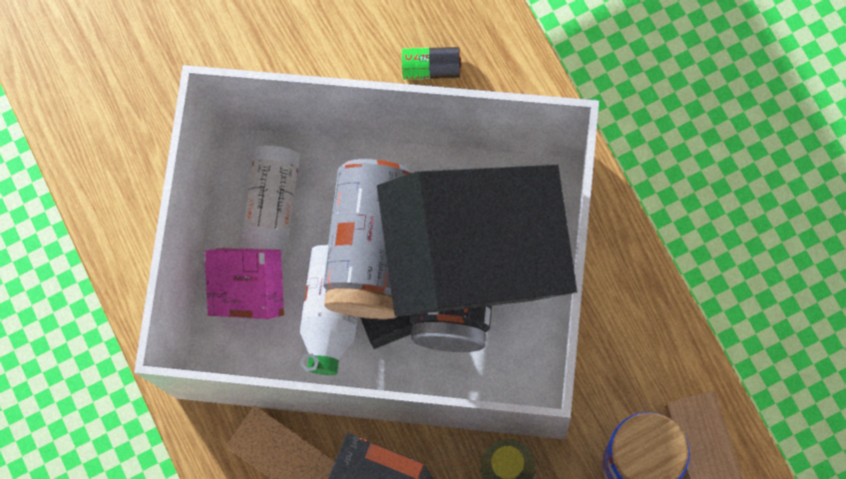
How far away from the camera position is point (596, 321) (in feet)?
5.076

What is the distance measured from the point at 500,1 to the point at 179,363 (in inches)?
20.34

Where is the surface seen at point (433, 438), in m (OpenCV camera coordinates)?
(0.011, 0.201, 1.529)

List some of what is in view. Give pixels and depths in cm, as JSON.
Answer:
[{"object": "jar", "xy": [359, 241], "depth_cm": 140.3}]

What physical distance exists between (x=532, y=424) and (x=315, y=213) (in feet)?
1.100

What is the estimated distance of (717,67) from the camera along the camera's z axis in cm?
233.3

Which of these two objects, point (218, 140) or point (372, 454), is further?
point (218, 140)

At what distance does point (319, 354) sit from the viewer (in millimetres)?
1459

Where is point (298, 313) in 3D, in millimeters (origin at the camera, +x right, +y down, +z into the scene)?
(-128, 77, 1566)

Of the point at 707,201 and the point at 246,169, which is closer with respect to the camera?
the point at 246,169

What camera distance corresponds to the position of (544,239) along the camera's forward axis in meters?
1.369

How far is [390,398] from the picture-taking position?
4.495 feet

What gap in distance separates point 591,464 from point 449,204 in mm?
353

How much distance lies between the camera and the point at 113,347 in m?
2.288

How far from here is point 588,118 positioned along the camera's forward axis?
145.8 centimetres

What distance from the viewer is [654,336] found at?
1539 mm

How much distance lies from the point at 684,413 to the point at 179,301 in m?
0.512

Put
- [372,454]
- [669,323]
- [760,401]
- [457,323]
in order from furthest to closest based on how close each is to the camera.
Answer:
[760,401], [669,323], [457,323], [372,454]
